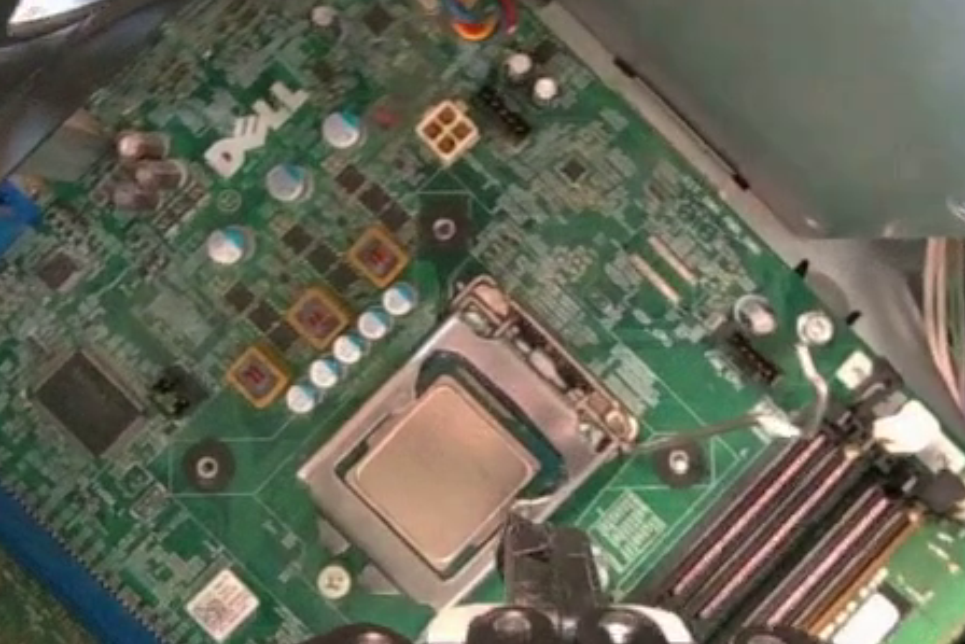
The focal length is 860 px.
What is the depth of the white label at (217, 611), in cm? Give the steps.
True size ≈ 1.4 cm
Opposite edges: (202, 626), (245, 584)
Size in the image = sqrt((245 - 202)^2 + (626 - 584)^2) = 60 px
Distance = focal length * true size / size in the image = 860 * 1.4 / 60 = 20.1 cm
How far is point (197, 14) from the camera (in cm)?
19.6
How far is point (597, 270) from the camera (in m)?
0.198
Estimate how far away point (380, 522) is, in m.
0.188
